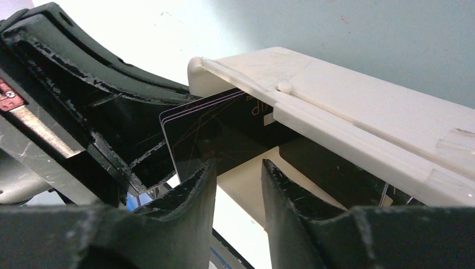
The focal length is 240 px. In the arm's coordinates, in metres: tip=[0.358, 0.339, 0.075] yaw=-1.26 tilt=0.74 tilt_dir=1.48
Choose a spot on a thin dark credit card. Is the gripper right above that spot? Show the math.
Thin dark credit card: pixel (228, 130)
Going straight down, the gripper lands at: (268, 139)
Offset right in the image ≈ -0.010 m
Offset up in the image ≈ 0.019 m
Image right, in the arm's axes = (cos(yaw), sin(yaw)) = (cos(-1.26), sin(-1.26)) = (0.306, -0.952)
Image up, in the arm's axes = (-sin(yaw), cos(yaw)) = (0.952, 0.306)
Move = offset right · image right + offset up · image up = -0.010 · (0.306, -0.952) + 0.019 · (0.952, 0.306) = (0.015, 0.015) m
Goal = tip + move = (0.358, 0.339) + (0.015, 0.015) = (0.373, 0.354) m
Distance to move = √(0.015² + 0.015²) = 0.021 m
Lined up (within 0.02 m)? 0.021 ≥ 0.02, so no
